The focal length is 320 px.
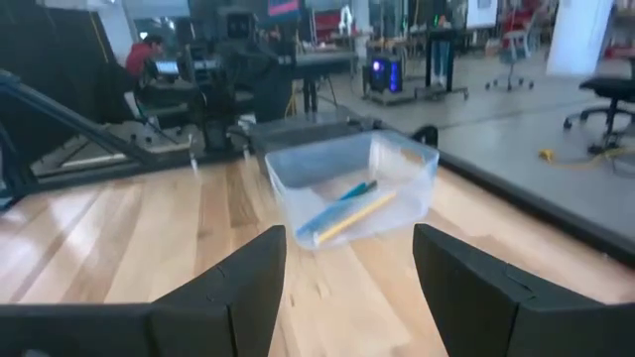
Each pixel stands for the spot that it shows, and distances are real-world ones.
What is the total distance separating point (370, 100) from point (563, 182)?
3.166 m

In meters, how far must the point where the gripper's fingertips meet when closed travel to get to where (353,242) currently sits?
0.278

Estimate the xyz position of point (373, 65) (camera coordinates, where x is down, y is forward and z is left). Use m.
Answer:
(-1.765, 4.914, -0.837)

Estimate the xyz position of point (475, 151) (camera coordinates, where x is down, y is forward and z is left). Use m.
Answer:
(-0.278, 2.973, -1.457)

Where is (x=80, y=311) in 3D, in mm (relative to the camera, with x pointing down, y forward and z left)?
(15, 36, 27)

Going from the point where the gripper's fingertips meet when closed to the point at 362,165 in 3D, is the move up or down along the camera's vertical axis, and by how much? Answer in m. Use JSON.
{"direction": "up", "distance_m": 0.045}

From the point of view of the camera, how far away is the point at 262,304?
3.08 inches

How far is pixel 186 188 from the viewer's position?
0.564 meters

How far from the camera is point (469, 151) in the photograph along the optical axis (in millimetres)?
2985

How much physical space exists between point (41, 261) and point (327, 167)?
399mm

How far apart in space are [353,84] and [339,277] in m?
5.273

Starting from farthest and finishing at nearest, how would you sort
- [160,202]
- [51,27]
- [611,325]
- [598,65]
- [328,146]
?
1. [598,65]
2. [51,27]
3. [160,202]
4. [328,146]
5. [611,325]

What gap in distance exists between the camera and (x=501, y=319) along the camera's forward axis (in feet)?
0.205

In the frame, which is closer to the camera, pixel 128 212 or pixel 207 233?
pixel 207 233

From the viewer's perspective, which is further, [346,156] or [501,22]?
[501,22]

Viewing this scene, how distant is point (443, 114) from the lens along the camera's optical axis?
4140 millimetres

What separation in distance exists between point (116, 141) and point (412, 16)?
4.717 meters

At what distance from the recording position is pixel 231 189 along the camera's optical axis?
54.3cm

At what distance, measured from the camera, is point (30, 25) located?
10.385 feet

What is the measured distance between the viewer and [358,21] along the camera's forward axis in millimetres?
4690

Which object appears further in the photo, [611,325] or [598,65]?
[598,65]

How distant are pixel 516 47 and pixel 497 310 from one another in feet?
21.242

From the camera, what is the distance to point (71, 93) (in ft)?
11.744

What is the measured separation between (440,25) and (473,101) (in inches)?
45.50

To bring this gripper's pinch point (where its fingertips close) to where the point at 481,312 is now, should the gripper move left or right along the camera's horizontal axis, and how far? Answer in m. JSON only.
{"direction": "right", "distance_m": 0.025}

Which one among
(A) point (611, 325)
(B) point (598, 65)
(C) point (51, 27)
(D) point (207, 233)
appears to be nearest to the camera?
(A) point (611, 325)

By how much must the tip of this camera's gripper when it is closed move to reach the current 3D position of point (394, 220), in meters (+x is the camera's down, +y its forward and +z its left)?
(0.030, 0.287, -0.083)
